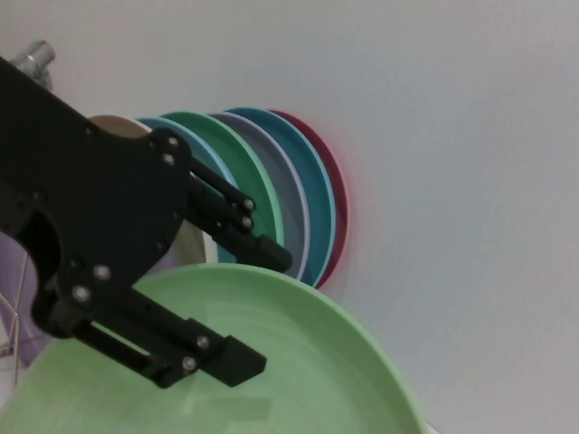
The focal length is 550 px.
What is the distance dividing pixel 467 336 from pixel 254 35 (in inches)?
13.41

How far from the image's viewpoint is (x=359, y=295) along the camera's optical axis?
50.6cm

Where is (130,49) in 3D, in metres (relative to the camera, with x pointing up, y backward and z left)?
(0.198, -0.645, 0.193)

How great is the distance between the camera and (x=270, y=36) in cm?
52.6

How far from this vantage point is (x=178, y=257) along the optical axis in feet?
1.195

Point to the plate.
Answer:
[299, 361]

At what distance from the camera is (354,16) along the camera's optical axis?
1.547ft

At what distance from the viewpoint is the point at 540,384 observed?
42.0cm

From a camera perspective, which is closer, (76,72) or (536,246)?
(536,246)

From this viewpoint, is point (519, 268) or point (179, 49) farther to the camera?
point (179, 49)

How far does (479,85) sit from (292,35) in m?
0.184

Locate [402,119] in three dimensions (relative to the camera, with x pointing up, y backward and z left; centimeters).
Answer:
(8.2, -45.5, -8.8)

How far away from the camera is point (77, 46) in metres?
0.706

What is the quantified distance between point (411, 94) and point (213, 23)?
237 mm

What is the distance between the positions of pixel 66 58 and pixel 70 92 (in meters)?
0.044

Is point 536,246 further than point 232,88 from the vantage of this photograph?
No

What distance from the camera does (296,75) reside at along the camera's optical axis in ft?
1.684

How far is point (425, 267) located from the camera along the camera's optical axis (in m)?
0.461
